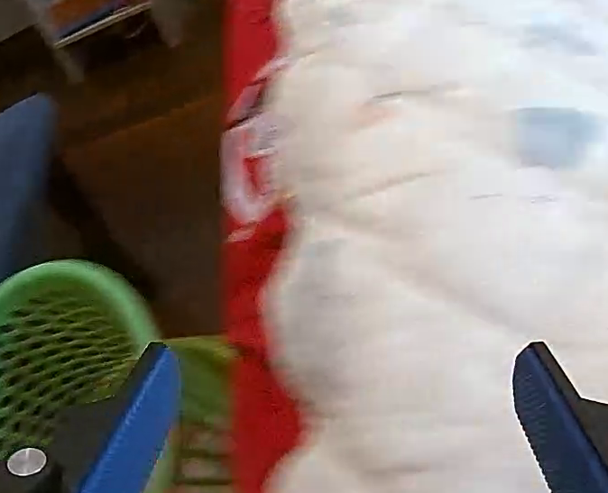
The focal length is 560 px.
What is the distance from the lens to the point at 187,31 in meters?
1.578

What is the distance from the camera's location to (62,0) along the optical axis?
55.93 inches

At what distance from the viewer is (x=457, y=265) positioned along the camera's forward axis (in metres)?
0.217

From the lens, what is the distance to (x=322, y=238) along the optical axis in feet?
0.871

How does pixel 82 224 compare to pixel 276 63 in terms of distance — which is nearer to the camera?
pixel 276 63

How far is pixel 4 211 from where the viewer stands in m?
0.563

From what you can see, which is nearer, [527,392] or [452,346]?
[527,392]

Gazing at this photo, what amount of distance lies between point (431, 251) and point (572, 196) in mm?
67

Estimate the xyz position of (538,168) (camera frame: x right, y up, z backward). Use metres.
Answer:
(0.105, 0.034, -0.232)

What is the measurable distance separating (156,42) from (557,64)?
60.52 inches

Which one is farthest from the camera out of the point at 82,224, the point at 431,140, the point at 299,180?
the point at 82,224

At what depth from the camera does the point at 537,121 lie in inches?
9.80

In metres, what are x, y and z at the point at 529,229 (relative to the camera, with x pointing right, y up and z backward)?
(0.092, 0.006, -0.215)

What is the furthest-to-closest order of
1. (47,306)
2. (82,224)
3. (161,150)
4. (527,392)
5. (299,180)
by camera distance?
(161,150), (82,224), (47,306), (299,180), (527,392)

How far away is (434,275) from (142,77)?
4.808 feet

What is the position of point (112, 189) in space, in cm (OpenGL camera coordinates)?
(-45.3, 12.8, -125.1)

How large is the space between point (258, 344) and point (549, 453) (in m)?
0.249

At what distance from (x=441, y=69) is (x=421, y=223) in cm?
10.9

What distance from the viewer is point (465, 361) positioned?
0.194 metres

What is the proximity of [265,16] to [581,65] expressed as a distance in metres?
0.384

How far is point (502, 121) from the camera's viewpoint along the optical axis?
25.5 cm

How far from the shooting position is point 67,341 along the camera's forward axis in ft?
1.629

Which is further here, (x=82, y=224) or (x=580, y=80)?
(x=82, y=224)
